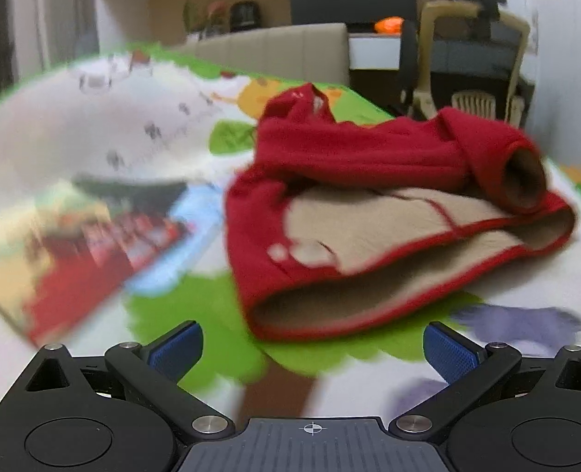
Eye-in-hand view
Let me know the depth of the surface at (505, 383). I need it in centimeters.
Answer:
About 7 centimeters
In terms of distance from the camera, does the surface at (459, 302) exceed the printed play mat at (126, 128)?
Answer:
No
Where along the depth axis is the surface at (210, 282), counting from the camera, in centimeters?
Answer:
About 28 centimeters
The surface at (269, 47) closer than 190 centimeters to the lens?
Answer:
Yes
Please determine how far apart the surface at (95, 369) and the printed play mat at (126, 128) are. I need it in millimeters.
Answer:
About 584 millimeters
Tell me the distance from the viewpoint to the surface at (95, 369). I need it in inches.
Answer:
About 3 inches
